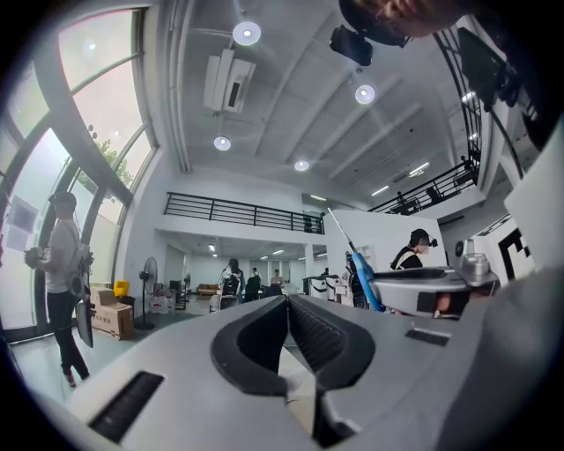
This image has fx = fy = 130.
Q: Tell me the distance between the camera and pixel [284, 196]. No need to be exact. Tell me briefly.
A: 5.3 meters, roughly.
Q: Check if pixel [352, 121] is closer to camera than pixel [368, 158]. Return a boolean.
A: true
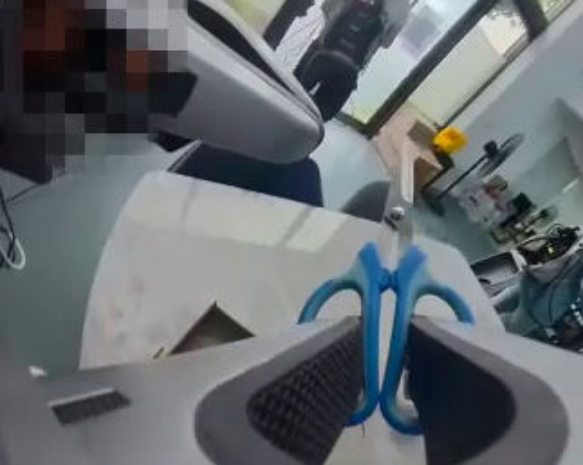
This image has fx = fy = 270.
Q: Tell me the distance between the camera and pixel [481, 136]. No need to be exact. Tell me briefly.
A: 2.8 meters, roughly.
Q: Check if pixel [235, 235] is closer to camera than pixel [177, 269]. Return a boolean.
A: false
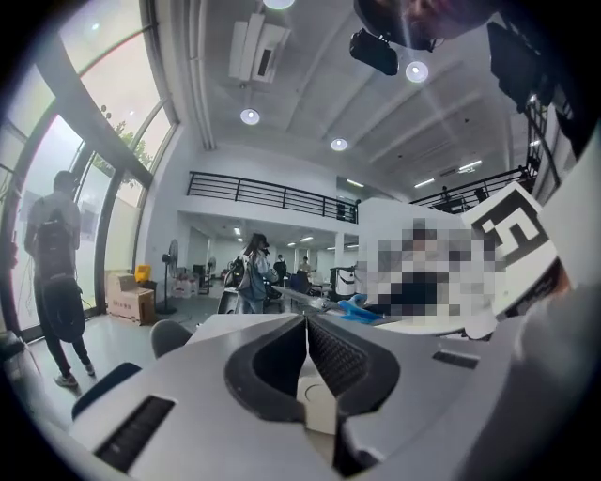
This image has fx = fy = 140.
Q: Tell me the distance between the camera and pixel [255, 193]. No need to be exact. Tell me briefly.
A: 4.1 meters, roughly.
Q: Check if pixel [331, 159] is closer to camera than pixel [338, 281]. Return a boolean.
A: false
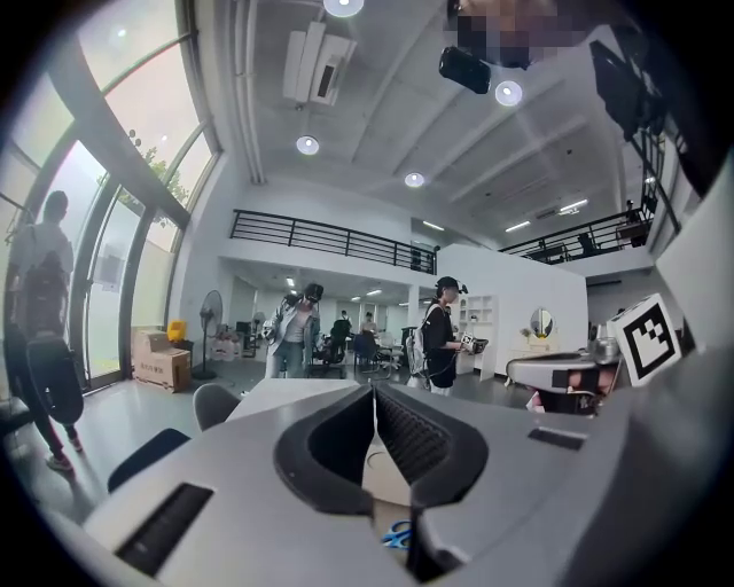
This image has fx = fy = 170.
Q: Tell me the distance between the camera and pixel [444, 213]. No need to be exact. Tell me briefly.
A: 5.6 meters, roughly.
Q: Check if pixel [266, 300] is closer to camera than pixel [353, 264]. Return a boolean.
A: false
